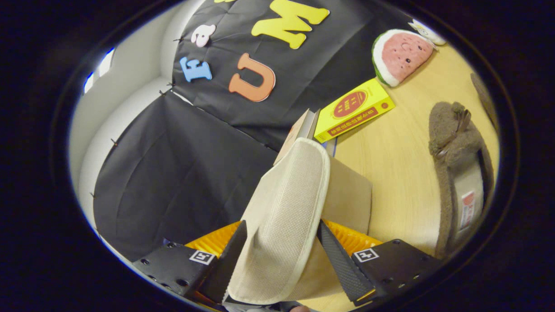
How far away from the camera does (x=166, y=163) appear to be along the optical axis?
86.4 cm

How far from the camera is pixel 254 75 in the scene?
728 mm

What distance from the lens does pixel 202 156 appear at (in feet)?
3.19

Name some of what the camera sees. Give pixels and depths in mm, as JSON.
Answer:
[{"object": "box", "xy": [349, 194], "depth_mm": 181}, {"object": "cream shoe", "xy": [286, 217], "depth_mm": 119}]

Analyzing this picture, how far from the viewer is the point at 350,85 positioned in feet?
1.84

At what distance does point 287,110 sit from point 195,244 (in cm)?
85.2

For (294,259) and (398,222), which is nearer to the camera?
(294,259)

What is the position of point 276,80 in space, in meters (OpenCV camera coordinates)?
(-0.014, -0.480, 0.709)

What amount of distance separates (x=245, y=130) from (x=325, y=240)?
3.454 feet

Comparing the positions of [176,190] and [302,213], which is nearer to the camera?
[302,213]

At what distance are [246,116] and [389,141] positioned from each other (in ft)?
2.98

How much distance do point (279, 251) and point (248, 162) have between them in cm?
96.6

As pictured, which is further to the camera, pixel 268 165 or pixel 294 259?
pixel 268 165

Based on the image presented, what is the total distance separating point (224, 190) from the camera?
0.95 m

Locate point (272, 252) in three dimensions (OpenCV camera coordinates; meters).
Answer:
(-0.006, 0.094, 0.097)

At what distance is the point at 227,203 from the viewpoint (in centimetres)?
92.9

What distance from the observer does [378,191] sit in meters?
0.20

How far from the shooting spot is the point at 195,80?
0.88 metres
